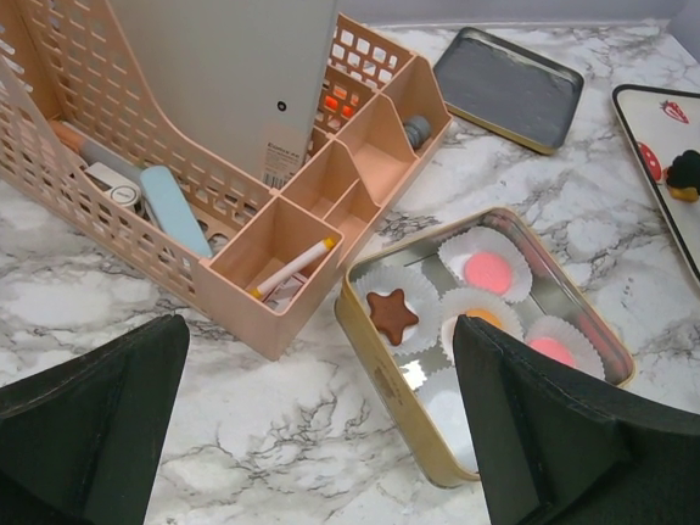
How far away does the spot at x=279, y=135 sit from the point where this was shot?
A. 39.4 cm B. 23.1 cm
A.
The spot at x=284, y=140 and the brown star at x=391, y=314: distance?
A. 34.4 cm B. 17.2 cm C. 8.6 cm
B.
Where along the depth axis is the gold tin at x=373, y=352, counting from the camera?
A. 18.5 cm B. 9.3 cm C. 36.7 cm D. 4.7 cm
C.
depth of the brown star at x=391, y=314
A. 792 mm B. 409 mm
B.
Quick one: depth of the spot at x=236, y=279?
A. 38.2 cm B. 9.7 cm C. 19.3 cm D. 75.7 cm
A.
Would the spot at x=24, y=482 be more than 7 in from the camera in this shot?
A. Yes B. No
B.
